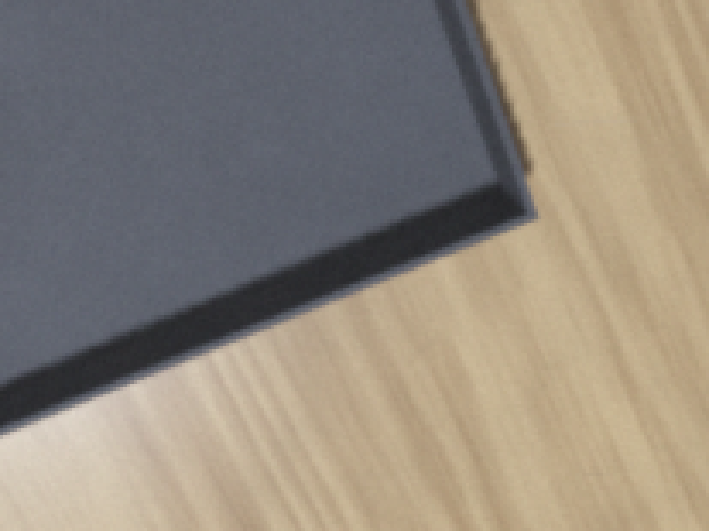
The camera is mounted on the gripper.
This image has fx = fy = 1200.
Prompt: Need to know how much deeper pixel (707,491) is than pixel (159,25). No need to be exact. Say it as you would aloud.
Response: eighty-four millimetres

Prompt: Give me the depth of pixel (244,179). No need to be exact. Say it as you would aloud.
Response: three hundred ninety-two millimetres

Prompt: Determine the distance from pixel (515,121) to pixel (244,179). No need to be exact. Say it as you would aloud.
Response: ninety millimetres

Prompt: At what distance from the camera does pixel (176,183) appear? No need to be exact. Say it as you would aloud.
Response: three hundred eighty-nine millimetres

